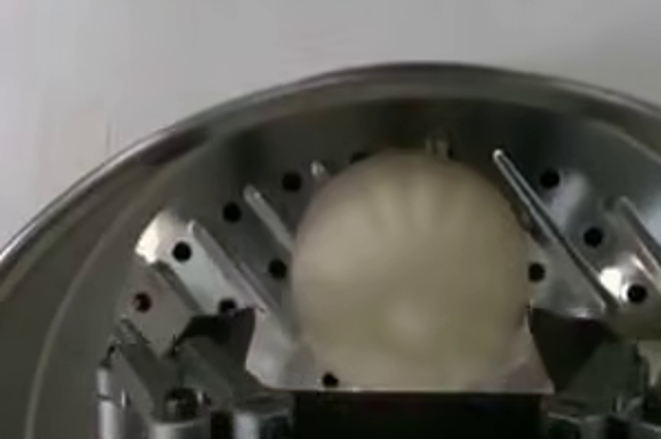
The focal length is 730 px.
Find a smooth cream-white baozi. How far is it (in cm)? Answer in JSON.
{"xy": [409, 273], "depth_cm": 20.6}
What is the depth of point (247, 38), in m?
0.391
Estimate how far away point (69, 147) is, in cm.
40.0
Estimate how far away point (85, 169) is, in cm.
40.1
